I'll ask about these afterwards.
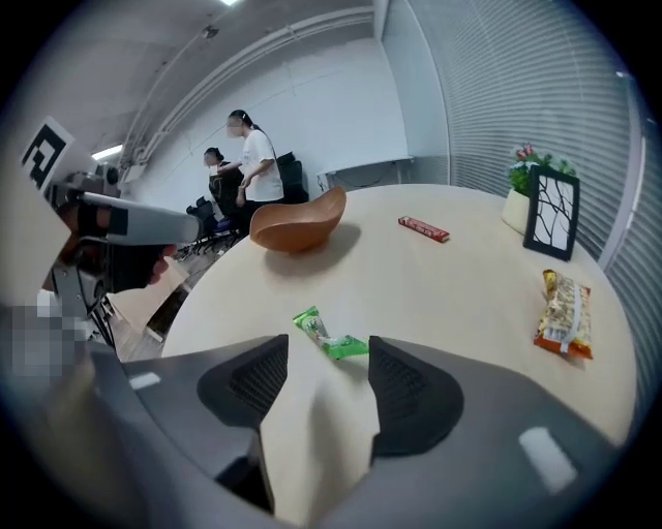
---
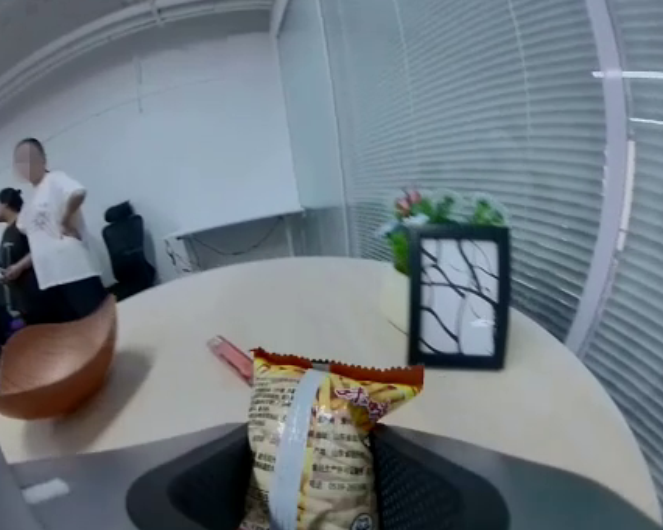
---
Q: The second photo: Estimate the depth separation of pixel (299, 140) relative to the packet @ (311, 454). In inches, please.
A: about 66.1 inches
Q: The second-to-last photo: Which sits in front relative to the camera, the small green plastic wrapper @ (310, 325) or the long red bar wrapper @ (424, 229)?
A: the small green plastic wrapper
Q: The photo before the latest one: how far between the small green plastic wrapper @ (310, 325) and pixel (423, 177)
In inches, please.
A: about 72.9 inches
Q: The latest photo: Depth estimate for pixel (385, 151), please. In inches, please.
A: about 32.6 inches
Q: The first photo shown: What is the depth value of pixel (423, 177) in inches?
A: about 54.2 inches
